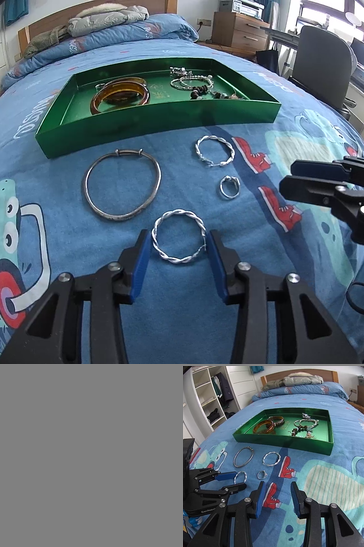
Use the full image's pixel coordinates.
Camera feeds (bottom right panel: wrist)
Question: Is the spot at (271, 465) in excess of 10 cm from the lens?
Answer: Yes

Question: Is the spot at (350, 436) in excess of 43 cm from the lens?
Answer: No

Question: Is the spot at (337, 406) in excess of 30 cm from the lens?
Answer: Yes

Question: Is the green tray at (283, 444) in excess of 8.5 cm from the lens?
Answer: Yes

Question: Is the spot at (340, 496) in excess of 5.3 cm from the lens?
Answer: Yes

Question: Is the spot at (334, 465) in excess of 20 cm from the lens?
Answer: No

